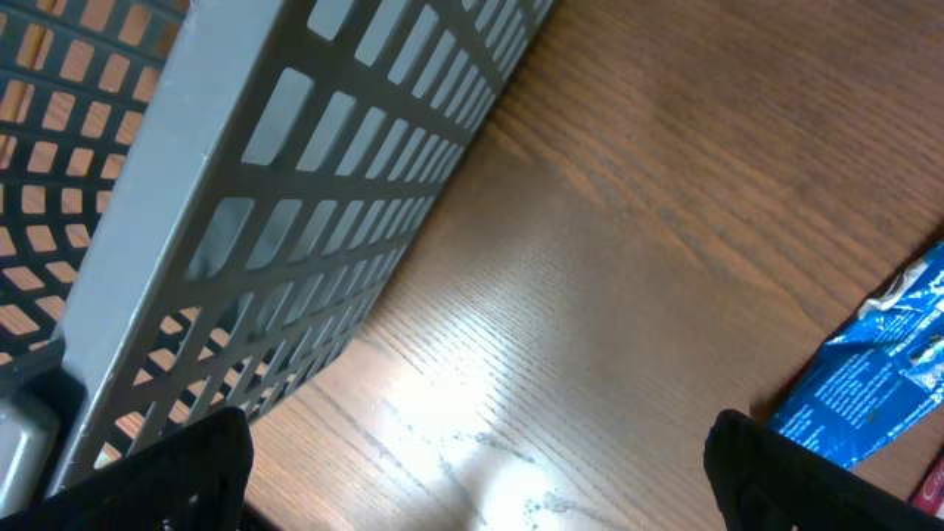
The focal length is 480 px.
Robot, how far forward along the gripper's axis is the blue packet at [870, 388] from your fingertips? Approx. 0.145 m
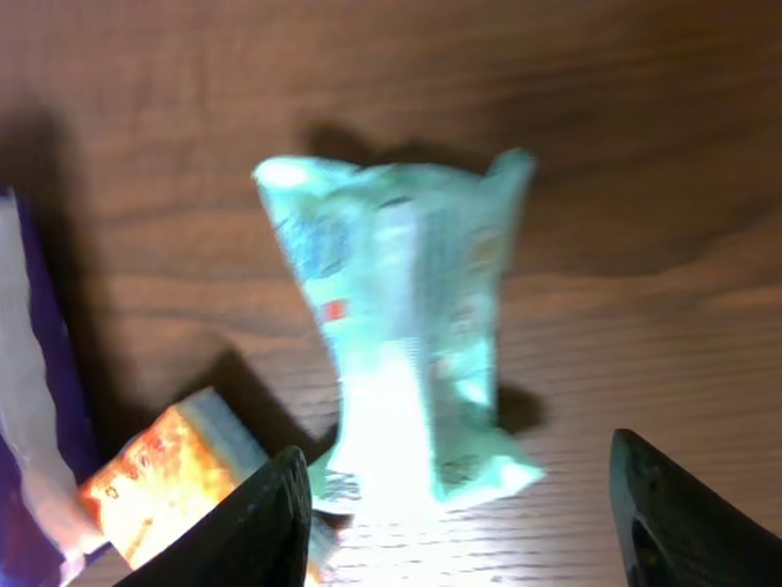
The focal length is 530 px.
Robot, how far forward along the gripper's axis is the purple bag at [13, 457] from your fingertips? Approx. 0.054 m
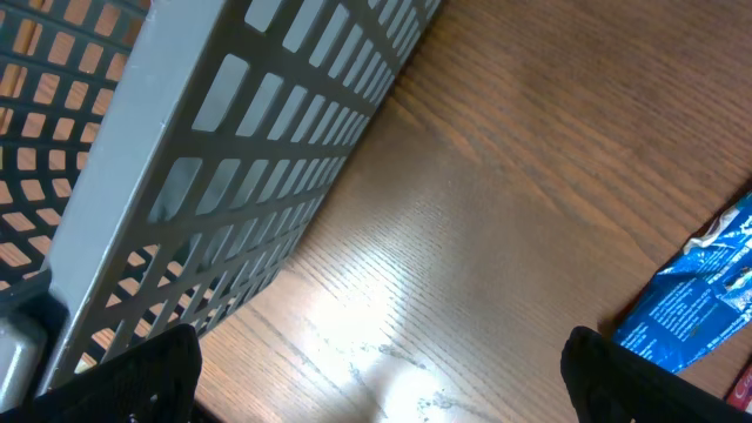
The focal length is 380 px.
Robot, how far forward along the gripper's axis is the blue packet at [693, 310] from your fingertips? Approx. 0.145 m
